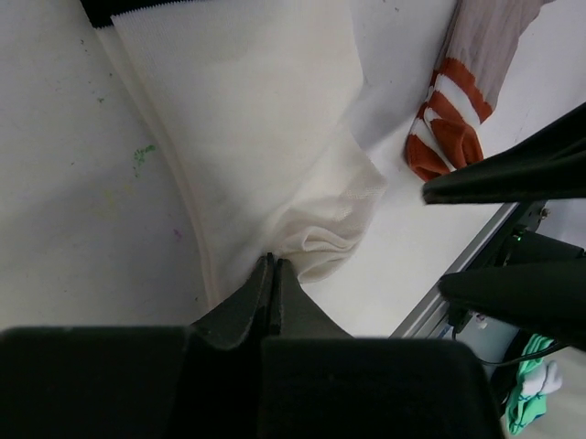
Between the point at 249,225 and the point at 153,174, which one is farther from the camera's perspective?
the point at 249,225

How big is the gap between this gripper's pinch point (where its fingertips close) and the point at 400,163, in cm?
9.9

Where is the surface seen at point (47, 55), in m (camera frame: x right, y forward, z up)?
(-0.058, 0.084, 0.039)

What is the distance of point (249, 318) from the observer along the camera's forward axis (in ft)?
0.274

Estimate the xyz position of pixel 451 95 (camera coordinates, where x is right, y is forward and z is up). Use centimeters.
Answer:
(8.9, 19.9, 7.1)

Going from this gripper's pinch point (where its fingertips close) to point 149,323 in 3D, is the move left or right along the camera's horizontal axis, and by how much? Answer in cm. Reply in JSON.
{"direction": "left", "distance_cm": 4.5}

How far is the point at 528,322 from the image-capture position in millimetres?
101

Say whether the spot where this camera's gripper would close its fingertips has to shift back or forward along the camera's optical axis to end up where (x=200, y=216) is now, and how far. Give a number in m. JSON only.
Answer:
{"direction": "back", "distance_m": 0.025}

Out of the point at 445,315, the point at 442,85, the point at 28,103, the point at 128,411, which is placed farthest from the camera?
the point at 445,315

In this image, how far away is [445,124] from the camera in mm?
190

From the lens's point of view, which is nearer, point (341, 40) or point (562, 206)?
point (341, 40)

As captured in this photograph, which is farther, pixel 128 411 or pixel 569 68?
pixel 569 68

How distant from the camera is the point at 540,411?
67.1 cm

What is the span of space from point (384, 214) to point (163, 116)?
0.141 m

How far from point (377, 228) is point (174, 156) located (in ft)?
0.433

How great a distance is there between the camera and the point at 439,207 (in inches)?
10.13

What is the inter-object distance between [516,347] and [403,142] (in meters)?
0.633

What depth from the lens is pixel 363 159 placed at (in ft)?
0.567

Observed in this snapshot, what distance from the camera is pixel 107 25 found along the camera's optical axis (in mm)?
88

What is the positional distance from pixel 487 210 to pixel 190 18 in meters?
0.315

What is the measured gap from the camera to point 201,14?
3.98 inches

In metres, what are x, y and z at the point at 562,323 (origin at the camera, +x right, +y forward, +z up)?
(0.072, 0.094, -0.027)

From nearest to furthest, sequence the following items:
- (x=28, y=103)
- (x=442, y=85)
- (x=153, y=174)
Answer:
(x=28, y=103) → (x=153, y=174) → (x=442, y=85)

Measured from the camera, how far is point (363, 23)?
0.146 meters

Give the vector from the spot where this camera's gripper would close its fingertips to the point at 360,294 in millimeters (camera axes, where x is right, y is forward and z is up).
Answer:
(49, 74, -28)

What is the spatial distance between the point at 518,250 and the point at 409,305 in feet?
0.510

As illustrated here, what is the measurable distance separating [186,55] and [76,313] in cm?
8.4
